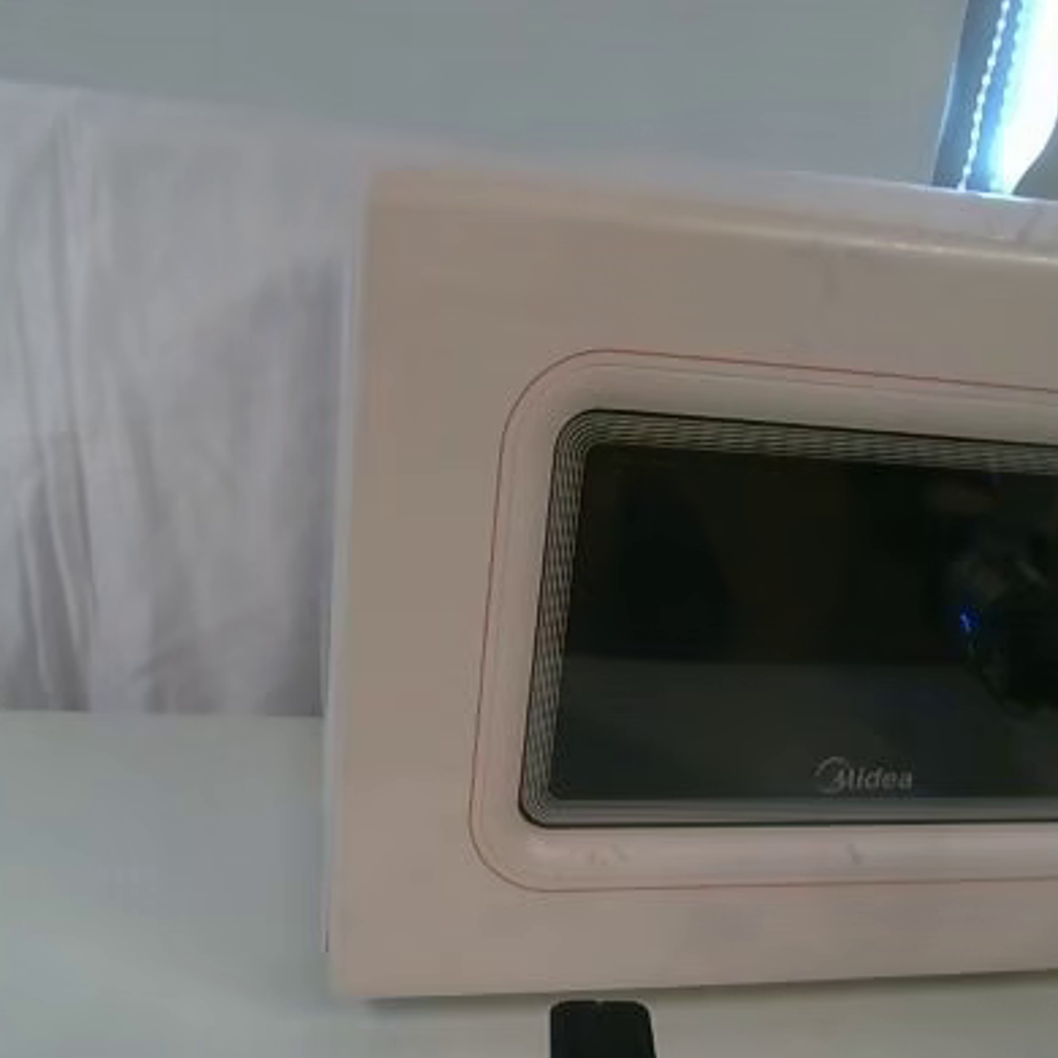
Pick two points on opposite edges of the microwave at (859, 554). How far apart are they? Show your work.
True span ≈ 24.1 cm
Opposite edges: (859, 212), (859, 977)
Span in the image = 977 - 212 = 765 px
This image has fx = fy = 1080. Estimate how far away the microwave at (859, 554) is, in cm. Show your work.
Distance = focal length * true span / span in the image = 1080 * 24.1 / 765 = 34.0 cm
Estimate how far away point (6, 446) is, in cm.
57.1
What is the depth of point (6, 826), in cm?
43.9
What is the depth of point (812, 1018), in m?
0.356
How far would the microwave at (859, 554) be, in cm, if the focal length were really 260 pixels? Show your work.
Distance = focal length * true span / span in the image = 260 * 24.1 / 765 = 8.2 cm
